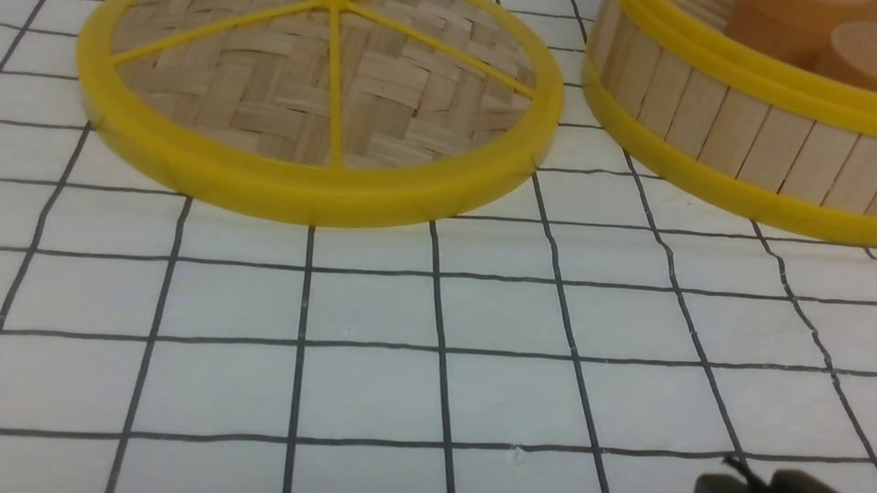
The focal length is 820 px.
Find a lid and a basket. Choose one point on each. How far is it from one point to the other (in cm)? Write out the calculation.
Lid: pixel (322, 89), depth: about 33.5 cm
Basket: pixel (795, 126), depth: about 33.4 cm
Gap in the image plane: about 19.2 cm
Depth gap = 33.5 - 33.4 = 0.1 cm
Straight-line distance = sqrt(gap in the image plane^2 + depth gap^2) = sqrt(19.2^2 + 0.1^2) = 19.2 cm
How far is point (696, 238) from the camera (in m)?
0.35
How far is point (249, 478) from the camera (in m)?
0.24
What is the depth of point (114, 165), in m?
0.33
